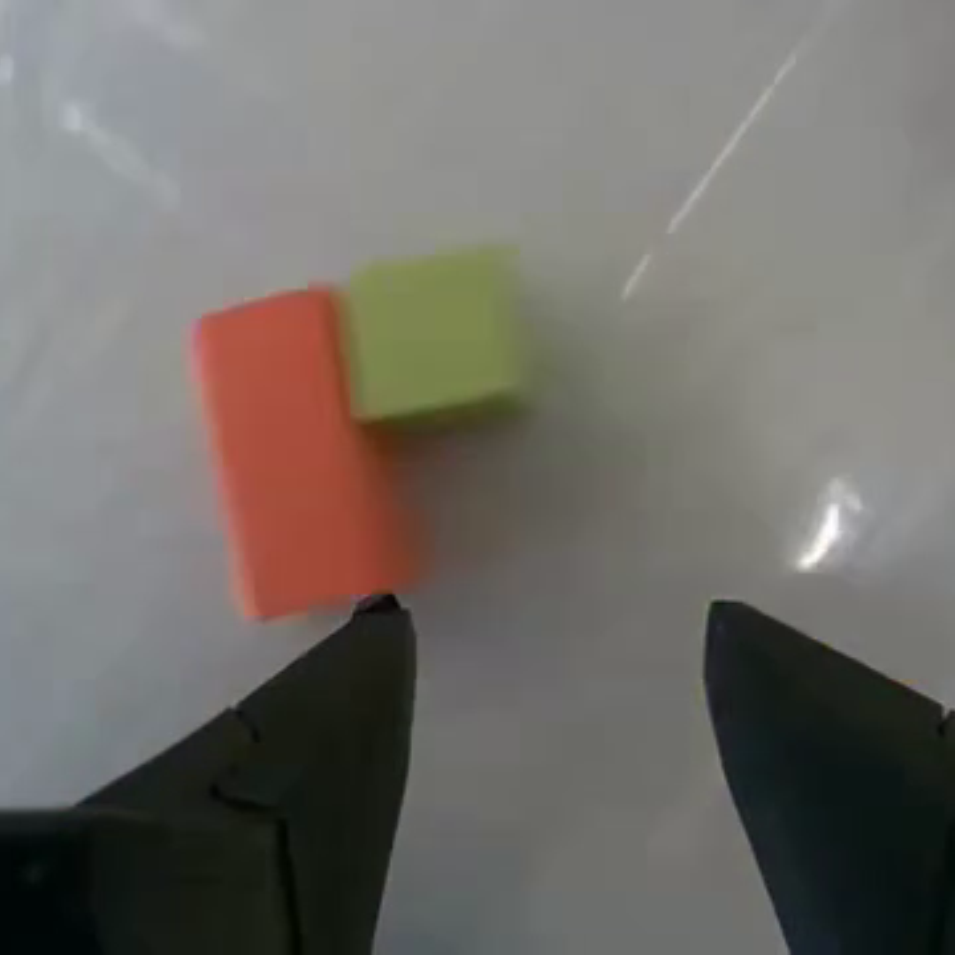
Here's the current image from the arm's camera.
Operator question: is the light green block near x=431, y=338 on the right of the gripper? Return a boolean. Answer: false
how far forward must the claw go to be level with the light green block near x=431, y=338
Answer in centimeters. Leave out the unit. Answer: 5.8
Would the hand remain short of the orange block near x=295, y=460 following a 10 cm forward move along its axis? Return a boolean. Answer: false
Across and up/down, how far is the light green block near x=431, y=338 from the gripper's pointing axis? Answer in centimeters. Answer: left by 2.0, then up by 2.7
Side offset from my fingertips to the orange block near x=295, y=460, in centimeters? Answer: left by 4.5
